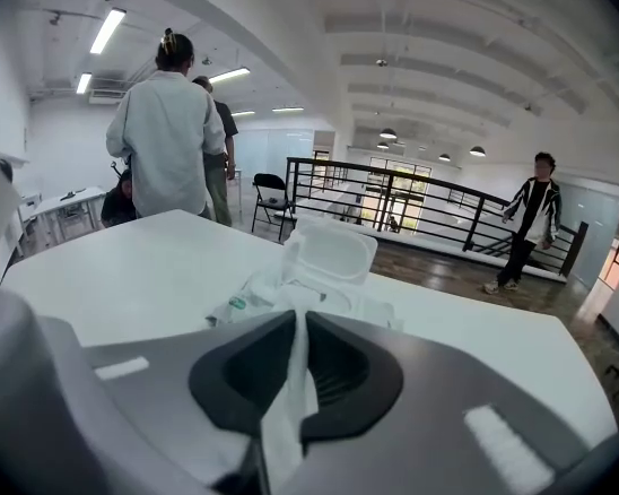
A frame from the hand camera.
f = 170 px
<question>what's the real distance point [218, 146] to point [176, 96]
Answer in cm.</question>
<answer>28.5 cm.</answer>
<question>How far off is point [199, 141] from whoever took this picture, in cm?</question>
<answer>53.9 cm.</answer>
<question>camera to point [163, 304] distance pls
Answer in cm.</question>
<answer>18.5 cm.</answer>
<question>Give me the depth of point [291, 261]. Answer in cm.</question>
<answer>15.8 cm.</answer>
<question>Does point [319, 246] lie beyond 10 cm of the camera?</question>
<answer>Yes.</answer>
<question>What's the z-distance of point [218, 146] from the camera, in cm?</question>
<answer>64.3 cm.</answer>
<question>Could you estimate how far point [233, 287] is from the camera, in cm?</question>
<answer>24.4 cm.</answer>
